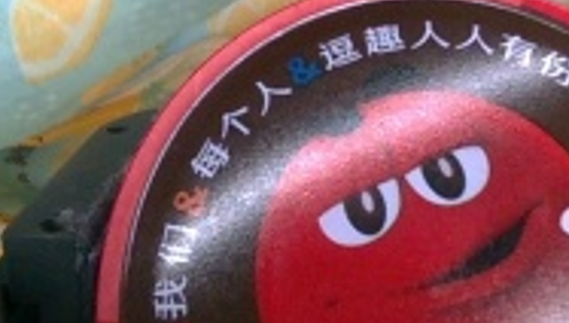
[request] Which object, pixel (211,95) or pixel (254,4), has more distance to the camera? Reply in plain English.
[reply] Pixel (254,4) is the farther one.
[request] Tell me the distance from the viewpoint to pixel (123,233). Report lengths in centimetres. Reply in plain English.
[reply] It's 7.0cm away.
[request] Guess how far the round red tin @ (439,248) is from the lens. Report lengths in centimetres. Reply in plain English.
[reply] 6.9cm.
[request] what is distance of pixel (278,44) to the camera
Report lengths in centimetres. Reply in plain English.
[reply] That's 7.2cm.
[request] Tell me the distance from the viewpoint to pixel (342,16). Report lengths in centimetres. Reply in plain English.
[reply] I'd say 7.2cm.
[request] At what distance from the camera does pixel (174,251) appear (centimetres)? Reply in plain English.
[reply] 7.0cm, roughly.
